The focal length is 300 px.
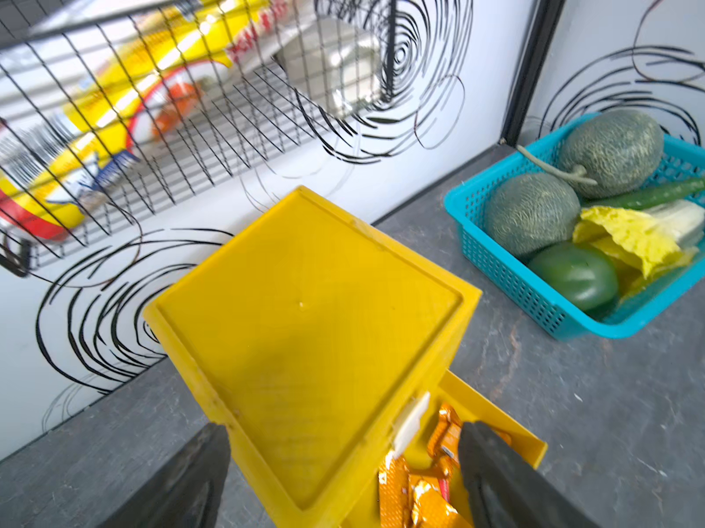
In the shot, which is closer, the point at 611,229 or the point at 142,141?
the point at 142,141

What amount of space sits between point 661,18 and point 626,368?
0.469m

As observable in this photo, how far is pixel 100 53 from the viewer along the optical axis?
13.2 centimetres

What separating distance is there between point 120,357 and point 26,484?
17.5 centimetres

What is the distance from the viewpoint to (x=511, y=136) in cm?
68.6

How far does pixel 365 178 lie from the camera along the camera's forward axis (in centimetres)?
53.5

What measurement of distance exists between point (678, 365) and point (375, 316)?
432 millimetres

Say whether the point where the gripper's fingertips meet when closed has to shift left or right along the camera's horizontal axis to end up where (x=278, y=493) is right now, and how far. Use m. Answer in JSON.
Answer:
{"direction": "left", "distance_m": 0.038}

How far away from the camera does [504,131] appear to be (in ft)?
2.260

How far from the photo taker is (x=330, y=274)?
24.3cm

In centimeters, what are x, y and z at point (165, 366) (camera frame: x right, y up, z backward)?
(-29.5, -15.1, -45.2)

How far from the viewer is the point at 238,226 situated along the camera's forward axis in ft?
1.451

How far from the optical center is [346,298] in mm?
229

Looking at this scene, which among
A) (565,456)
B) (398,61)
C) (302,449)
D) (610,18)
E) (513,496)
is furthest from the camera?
(610,18)

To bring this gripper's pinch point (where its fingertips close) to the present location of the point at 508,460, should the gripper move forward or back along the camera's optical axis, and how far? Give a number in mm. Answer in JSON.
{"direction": "back", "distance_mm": 22}

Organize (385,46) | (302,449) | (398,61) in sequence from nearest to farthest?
(302,449), (385,46), (398,61)

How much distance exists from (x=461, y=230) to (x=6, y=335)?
60.3cm

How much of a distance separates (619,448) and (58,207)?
536mm

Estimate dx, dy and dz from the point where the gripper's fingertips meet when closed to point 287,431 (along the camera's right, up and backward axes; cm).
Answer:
(-3.7, -4.5, -8.5)

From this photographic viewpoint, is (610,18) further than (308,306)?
Yes

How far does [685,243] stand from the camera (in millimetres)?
405

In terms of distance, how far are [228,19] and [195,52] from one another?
23 millimetres

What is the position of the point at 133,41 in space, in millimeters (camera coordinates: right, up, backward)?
(-102, 96, -134)

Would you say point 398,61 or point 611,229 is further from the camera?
point 398,61

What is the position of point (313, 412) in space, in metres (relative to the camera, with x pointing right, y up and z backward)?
(-0.025, -0.088, -0.185)

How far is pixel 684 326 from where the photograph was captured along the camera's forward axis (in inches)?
16.06

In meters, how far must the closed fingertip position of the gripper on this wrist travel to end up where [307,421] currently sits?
0.099
